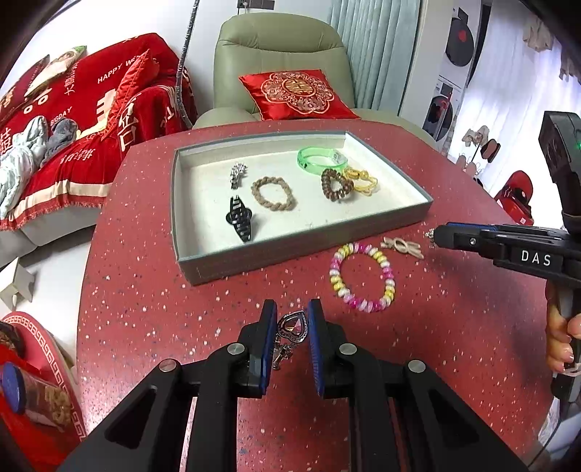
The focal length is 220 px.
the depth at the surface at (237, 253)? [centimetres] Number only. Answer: 16.8
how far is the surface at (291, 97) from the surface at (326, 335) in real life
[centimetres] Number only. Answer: 89.3
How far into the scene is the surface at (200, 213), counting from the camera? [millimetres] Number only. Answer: 232
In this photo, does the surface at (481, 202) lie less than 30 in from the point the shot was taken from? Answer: Yep
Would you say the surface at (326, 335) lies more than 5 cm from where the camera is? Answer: Yep
